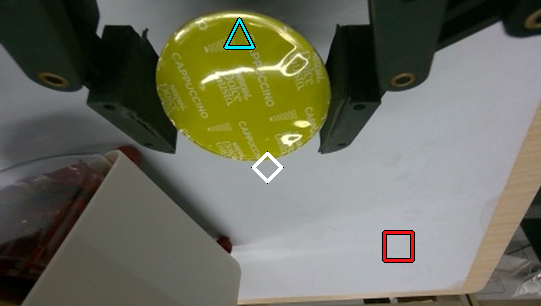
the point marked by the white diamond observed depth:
0.18 m
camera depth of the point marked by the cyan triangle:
0.06 m
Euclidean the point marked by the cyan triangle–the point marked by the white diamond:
0.13 m
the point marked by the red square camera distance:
0.25 m
